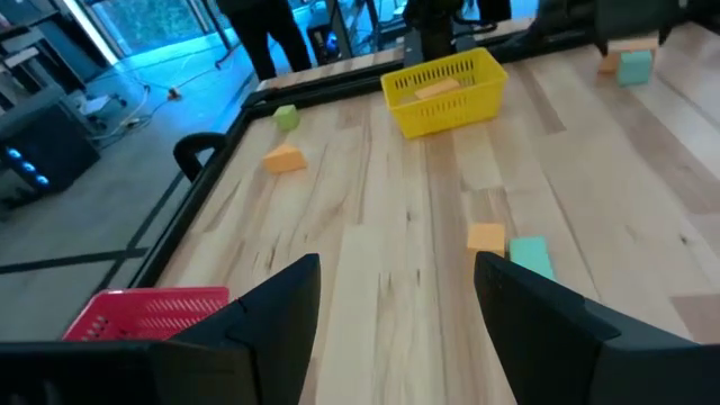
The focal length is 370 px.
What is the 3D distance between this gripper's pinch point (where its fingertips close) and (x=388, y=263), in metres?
0.25

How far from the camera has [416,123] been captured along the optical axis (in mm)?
480

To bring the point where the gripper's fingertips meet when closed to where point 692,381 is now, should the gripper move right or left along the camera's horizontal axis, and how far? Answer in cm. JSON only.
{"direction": "right", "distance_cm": 2.9}

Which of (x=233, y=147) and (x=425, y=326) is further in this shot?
(x=233, y=147)

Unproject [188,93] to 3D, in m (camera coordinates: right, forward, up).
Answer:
(-1.761, 3.638, 1.128)

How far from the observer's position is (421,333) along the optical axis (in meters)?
0.29

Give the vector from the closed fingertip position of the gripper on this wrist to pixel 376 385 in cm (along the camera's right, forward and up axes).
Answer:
(-0.1, 16.2, -11.5)

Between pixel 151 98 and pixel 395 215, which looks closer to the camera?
pixel 395 215

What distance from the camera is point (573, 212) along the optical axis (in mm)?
338

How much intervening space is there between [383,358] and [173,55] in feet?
17.13

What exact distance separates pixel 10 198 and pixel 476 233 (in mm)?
3765

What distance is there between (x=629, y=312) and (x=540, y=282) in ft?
0.79

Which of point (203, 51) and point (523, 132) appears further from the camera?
point (203, 51)

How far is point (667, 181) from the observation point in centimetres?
33.4

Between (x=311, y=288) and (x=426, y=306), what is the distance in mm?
236

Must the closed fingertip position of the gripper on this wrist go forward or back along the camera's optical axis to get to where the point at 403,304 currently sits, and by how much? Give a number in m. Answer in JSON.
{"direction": "forward", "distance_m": 0.206}

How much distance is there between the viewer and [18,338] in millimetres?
1677

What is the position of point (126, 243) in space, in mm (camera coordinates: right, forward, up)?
(-1316, 2006, -207)

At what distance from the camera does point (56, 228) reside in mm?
2354

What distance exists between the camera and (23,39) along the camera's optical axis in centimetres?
303.1

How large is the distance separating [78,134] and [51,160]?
1.045 ft

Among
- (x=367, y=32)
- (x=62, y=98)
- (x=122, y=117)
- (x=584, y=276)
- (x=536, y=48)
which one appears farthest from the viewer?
(x=122, y=117)

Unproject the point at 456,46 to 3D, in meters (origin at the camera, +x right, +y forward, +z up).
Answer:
(0.157, 0.616, 0.271)

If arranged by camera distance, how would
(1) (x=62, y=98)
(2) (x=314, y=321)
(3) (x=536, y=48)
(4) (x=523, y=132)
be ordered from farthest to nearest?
(1) (x=62, y=98) → (3) (x=536, y=48) → (4) (x=523, y=132) → (2) (x=314, y=321)

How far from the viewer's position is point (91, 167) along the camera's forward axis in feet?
9.77

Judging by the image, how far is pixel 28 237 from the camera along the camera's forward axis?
7.753ft

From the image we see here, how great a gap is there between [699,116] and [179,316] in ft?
1.87
